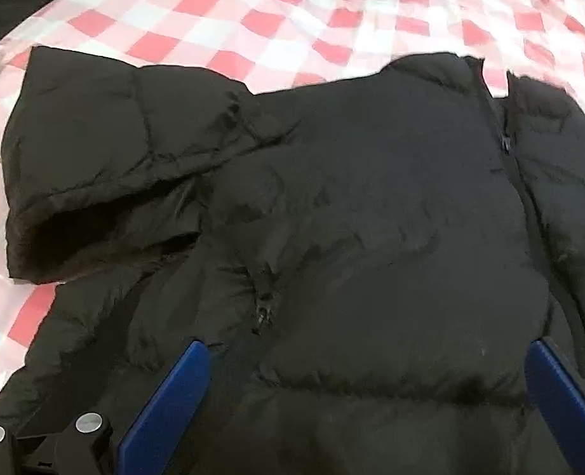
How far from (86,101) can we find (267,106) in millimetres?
152

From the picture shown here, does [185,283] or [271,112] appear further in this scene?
[271,112]

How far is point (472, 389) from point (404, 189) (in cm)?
13.5

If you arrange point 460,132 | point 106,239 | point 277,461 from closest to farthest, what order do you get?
point 277,461
point 106,239
point 460,132

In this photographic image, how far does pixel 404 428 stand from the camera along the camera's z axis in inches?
5.02

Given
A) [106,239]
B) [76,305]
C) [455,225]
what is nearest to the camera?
[76,305]

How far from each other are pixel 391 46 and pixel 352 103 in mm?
240

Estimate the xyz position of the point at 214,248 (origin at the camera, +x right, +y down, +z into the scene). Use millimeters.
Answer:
(-42, 6, 203)

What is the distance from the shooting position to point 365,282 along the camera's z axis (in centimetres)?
16.6

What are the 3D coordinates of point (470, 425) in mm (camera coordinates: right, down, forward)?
(63, 72, 122)

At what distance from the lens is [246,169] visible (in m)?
0.247

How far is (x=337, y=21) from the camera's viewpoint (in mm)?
543

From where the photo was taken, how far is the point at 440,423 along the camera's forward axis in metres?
0.125

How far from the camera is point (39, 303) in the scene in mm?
234

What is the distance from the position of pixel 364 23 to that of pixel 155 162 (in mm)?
458

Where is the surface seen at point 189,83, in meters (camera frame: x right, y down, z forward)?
(-0.085, -0.119, 0.284)

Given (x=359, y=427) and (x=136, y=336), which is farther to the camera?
(x=136, y=336)

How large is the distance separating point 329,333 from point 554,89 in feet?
1.290

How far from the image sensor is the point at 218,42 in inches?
17.68

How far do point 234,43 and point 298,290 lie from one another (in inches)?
15.70

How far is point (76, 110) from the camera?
0.762 feet

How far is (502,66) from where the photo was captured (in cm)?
44.9
